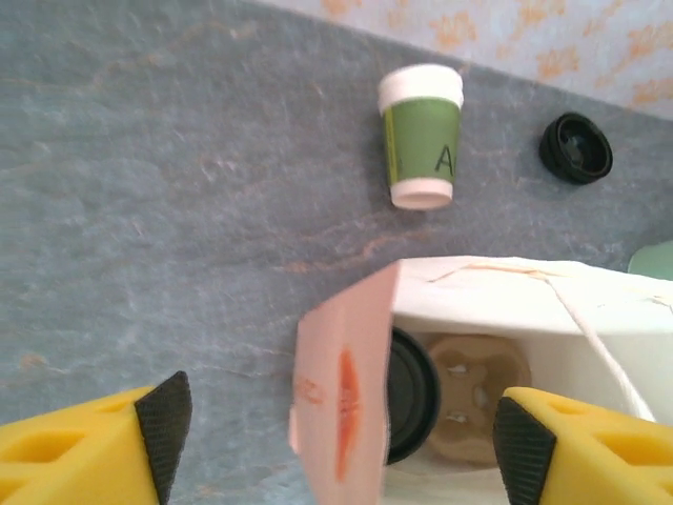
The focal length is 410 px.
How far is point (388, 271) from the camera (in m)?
0.15
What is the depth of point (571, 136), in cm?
51.0
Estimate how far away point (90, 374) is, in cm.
34.9
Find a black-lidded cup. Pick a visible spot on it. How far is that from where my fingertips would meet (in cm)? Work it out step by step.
Where the fingertips would meet: pixel (336, 406), depth ≈ 9.4 cm
Black-lidded cup: pixel (410, 396), depth ≈ 26.3 cm
Forward = object depth - fingertip depth = 26.3 - 9.4 = 16.9 cm
Right of the fingertips ≈ 4.9 cm
Down from the fingertips ≈ 5.6 cm
Straight-line distance = √(forward² + right² + down²) = √(16.9² + 4.9² + 5.6²) = 18.5 cm
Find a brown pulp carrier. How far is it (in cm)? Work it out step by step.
Position in the image: (472, 396)
Opposite edges: (480, 336), (480, 465)
Span in pixels = 465 - 336 = 129 px
Physical span ≈ 11.8 cm
Distance = focal length · physical span / span in pixels = 410 · 11.8 / 129 = 37.5 cm
